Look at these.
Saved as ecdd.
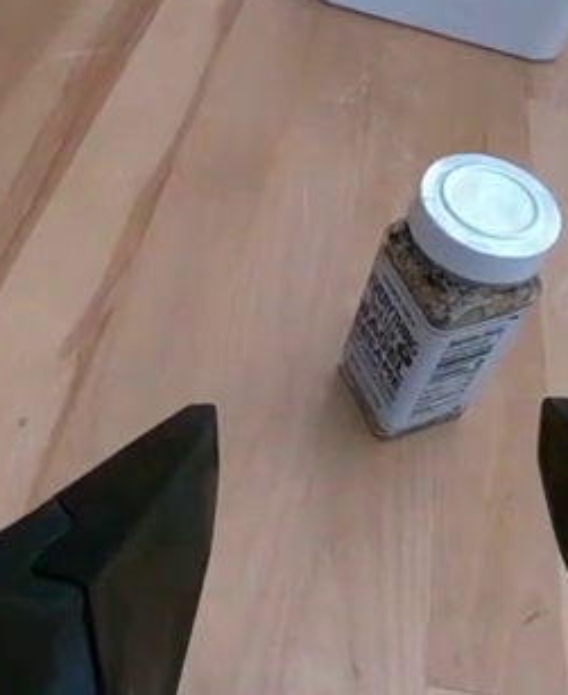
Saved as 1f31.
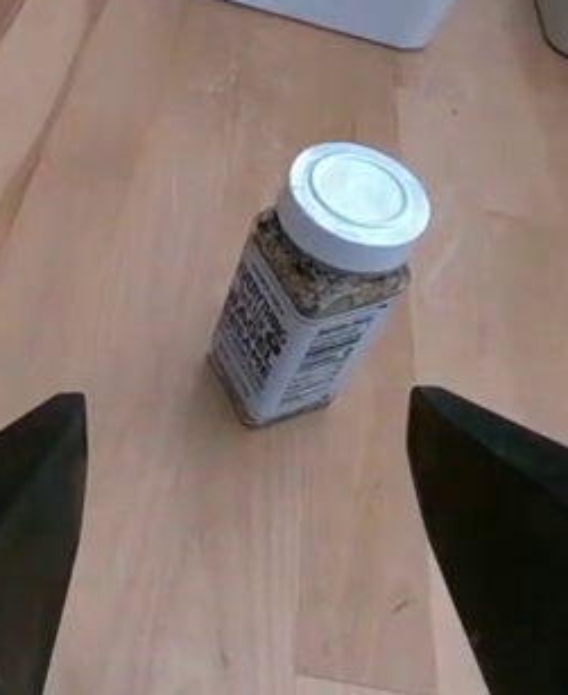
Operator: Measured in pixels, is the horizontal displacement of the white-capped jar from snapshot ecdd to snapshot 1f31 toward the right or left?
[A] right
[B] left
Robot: B
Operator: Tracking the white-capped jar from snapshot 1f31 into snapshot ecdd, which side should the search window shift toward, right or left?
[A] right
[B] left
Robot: A
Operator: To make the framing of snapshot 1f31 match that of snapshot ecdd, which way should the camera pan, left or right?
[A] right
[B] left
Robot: B
